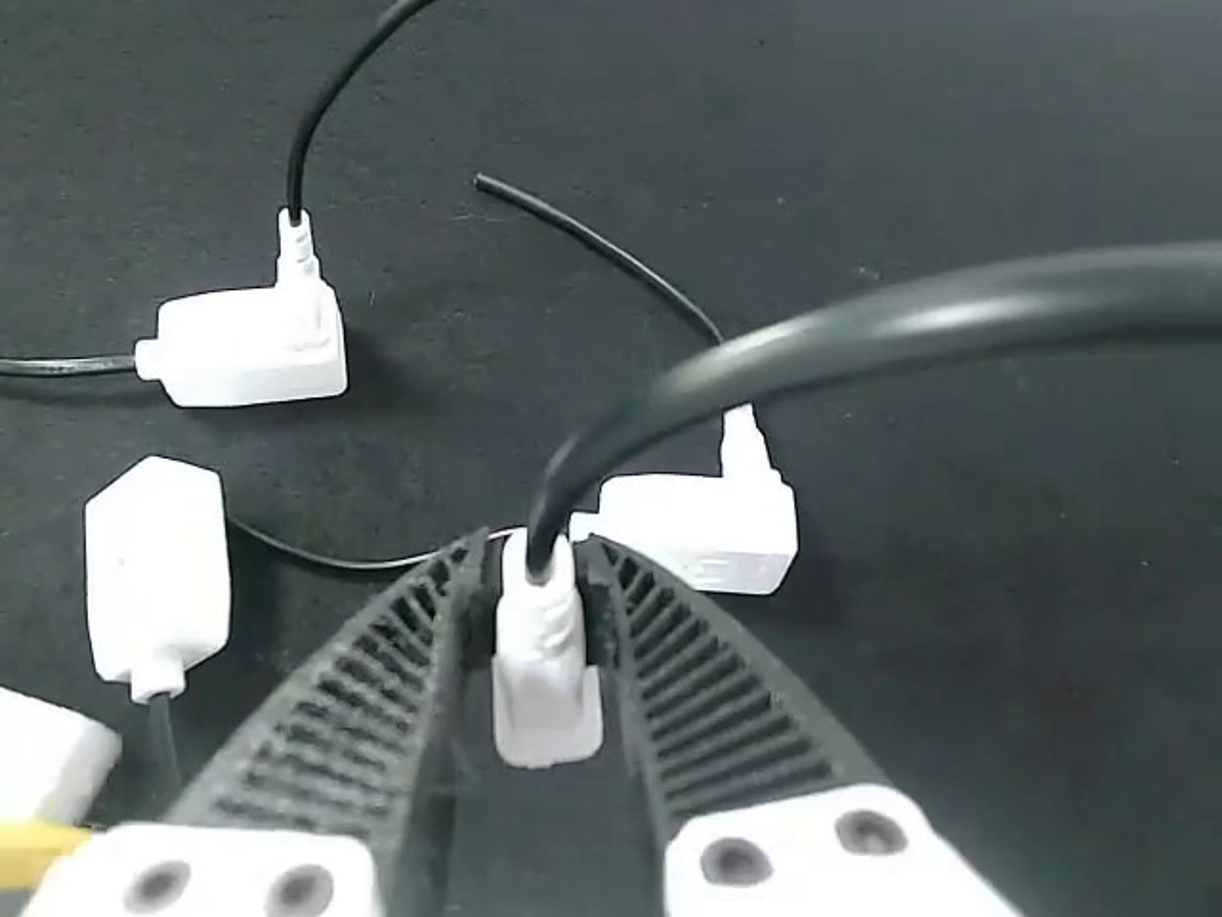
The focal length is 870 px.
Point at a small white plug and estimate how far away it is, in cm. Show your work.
Position in the image: (545, 686)
Opposite edges: (497, 649), (585, 649)
Span in pixels = 585 − 497 = 88 px
Actual span ≈ 1.2 cm
Depth = focal length × actual span ÷ span in pixels = 870 × 1.2 ÷ 88 = 11.9 cm
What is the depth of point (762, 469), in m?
0.22
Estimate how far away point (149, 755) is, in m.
0.21
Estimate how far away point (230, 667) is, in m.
0.22
